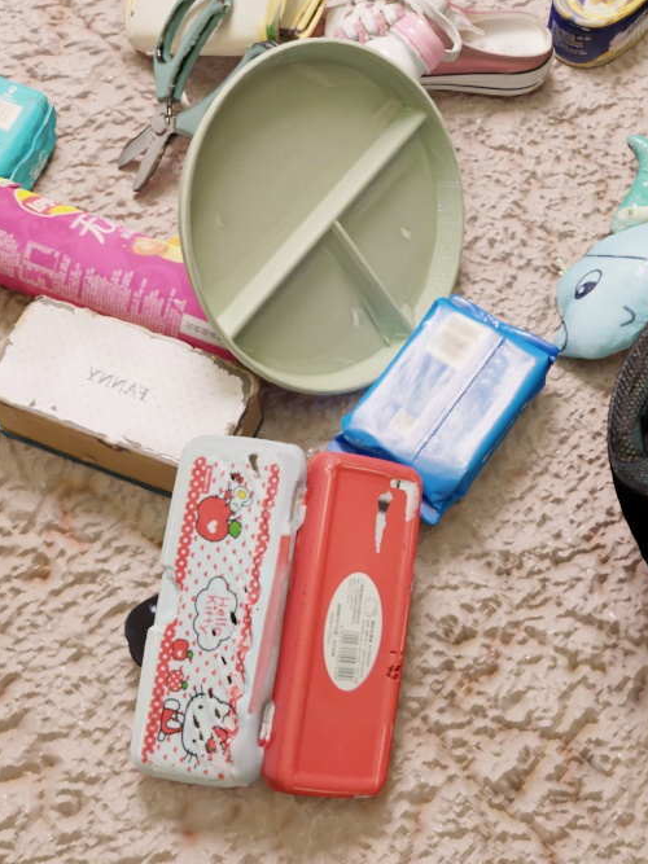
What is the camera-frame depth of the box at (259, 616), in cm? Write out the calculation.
Edges: (291, 444), (243, 786)
Actual size across the view ≈ 20.3 cm
Size in pixels = sqrt((291 - 243)^2 + (786 - 444)^2) = 345 px
Focal length ≈ 1190 px
Depth = focal length * actual size / size in pixels = 1190 * 20.3 / 345 = 70.0 cm
